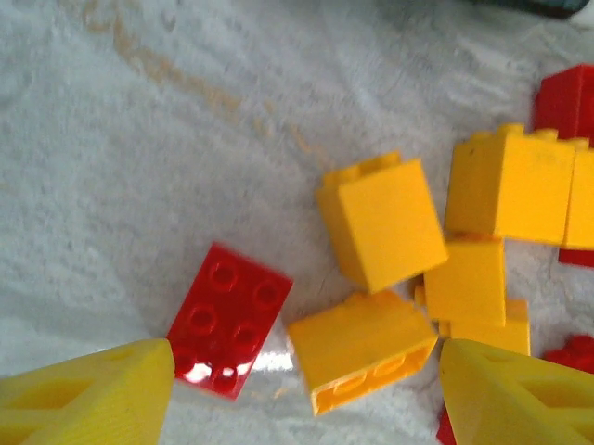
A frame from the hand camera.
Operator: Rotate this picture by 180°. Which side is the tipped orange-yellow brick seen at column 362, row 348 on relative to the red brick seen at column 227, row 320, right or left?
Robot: left
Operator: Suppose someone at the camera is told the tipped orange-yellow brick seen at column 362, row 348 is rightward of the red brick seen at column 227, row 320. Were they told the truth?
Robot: yes
